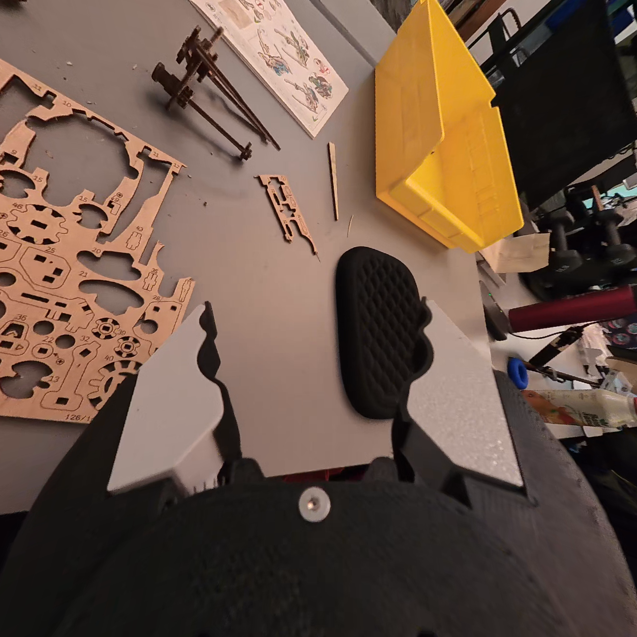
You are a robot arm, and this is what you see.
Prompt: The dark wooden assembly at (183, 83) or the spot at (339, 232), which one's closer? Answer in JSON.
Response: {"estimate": "dark wooden assembly at (183, 83)"}

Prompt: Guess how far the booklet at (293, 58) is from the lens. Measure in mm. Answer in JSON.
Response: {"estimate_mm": 314}

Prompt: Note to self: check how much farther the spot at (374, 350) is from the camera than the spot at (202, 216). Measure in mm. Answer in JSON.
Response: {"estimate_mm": 55}

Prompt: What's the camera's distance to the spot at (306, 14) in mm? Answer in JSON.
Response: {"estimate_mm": 356}

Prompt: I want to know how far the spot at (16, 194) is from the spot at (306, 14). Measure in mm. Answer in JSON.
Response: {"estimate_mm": 423}

